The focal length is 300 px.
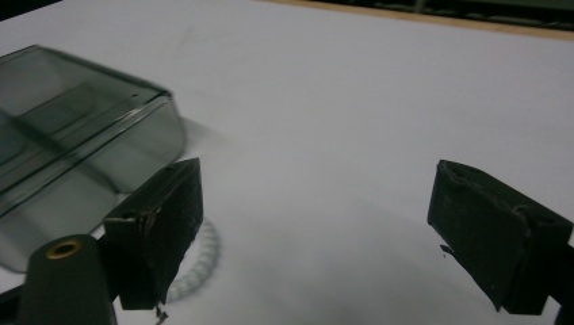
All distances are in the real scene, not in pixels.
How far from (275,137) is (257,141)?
1.4cm

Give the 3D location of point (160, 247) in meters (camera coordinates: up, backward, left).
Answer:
(-0.020, -0.068, 0.029)

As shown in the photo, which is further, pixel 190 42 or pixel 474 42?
pixel 190 42

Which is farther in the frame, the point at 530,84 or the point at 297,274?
the point at 530,84

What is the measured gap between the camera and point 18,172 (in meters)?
0.215

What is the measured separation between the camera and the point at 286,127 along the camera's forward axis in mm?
231

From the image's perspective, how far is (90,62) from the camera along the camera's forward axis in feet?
0.773

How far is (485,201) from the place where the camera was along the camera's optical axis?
0.073m

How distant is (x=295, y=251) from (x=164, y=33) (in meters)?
0.363

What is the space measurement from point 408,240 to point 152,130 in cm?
16.5

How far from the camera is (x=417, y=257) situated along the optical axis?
0.150 meters

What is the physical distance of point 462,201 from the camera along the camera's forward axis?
0.080 meters

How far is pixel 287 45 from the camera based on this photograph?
1.094 ft

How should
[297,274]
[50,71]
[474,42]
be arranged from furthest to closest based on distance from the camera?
[474,42] → [50,71] → [297,274]

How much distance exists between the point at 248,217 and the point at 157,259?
0.109m

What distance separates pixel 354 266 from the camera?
0.491 ft

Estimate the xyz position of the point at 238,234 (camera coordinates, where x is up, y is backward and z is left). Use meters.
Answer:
(-0.041, -0.168, 0.027)
